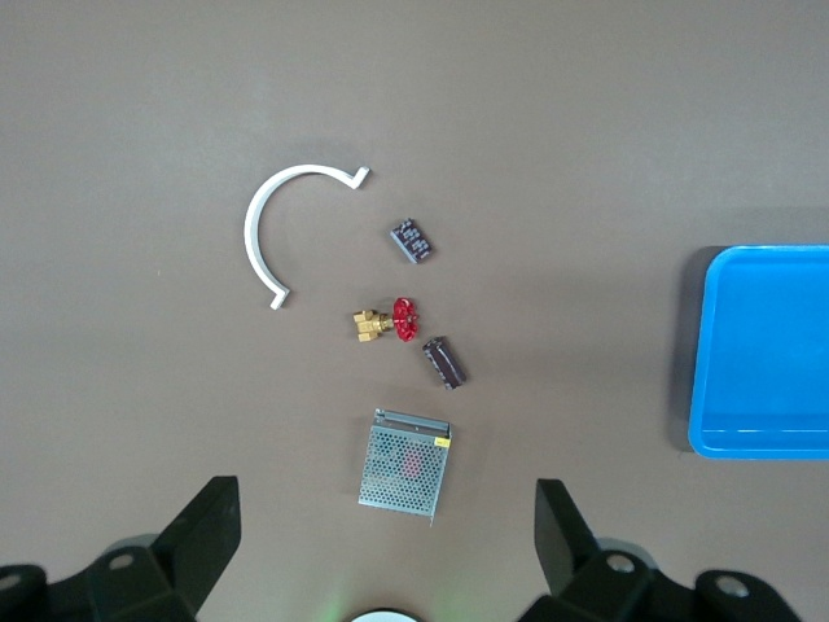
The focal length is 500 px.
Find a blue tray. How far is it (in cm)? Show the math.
Pixel: (706, 351)
Edge pixels: (758, 246), (758, 458)
Apparent size = 458 - 246 = 212 px
Real size ≈ 26.2 cm
Depth = focal length · real size / apparent size = 500 · 26.2 / 212 = 61.8 cm
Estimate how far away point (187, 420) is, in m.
0.660
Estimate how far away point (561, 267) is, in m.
0.608
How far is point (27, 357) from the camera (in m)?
0.647
